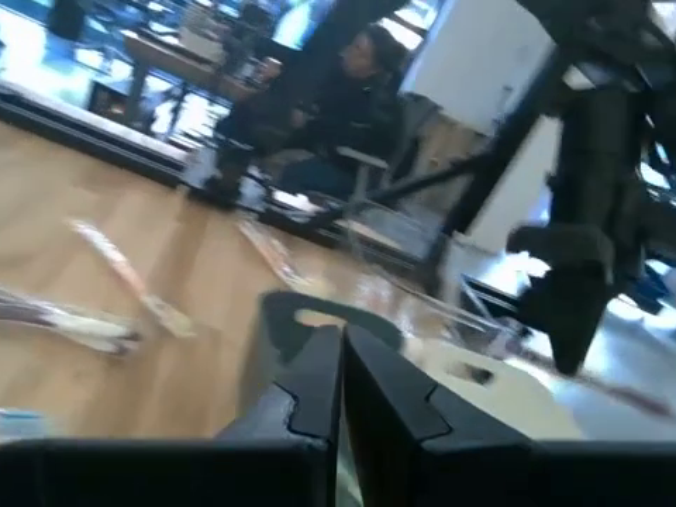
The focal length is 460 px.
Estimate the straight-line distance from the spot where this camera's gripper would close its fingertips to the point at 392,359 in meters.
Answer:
0.026

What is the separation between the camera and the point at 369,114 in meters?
2.014

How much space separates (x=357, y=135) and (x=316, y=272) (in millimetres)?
1538

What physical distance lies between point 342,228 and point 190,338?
0.391m

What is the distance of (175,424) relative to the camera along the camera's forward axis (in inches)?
12.25

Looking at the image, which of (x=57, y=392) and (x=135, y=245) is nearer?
(x=57, y=392)

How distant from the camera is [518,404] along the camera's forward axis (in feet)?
1.481

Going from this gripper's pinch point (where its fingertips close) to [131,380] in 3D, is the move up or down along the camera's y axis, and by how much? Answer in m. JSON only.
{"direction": "down", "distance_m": 0.074}

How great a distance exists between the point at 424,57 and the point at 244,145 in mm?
4054

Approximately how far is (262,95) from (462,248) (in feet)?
1.259

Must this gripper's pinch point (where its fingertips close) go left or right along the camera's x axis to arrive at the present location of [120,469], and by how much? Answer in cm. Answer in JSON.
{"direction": "left", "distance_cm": 1.9}

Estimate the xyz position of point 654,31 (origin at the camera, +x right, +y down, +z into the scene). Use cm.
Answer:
(20.7, -14.6, 31.4)

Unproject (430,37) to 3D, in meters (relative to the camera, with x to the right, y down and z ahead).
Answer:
(0.822, -1.945, 4.174)

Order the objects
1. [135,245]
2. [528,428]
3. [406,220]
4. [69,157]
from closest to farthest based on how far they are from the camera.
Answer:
1. [528,428]
2. [135,245]
3. [69,157]
4. [406,220]

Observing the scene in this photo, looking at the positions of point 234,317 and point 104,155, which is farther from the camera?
point 104,155

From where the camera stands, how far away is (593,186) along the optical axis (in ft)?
1.083

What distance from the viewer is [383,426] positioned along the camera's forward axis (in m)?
0.073

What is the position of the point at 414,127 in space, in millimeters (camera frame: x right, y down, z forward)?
(359, -597, 2198)

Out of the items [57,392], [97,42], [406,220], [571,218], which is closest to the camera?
[57,392]

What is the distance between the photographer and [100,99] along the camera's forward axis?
7.506 feet

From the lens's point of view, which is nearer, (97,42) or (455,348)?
(455,348)

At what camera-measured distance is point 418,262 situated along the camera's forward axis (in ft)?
2.543

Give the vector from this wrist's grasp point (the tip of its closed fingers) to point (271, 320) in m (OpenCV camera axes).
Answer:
(-0.058, 0.035, 0.262)

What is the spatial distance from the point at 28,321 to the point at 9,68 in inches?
144.75

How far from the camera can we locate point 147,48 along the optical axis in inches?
68.54

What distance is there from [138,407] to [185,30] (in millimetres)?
2112

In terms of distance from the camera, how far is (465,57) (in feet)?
13.970
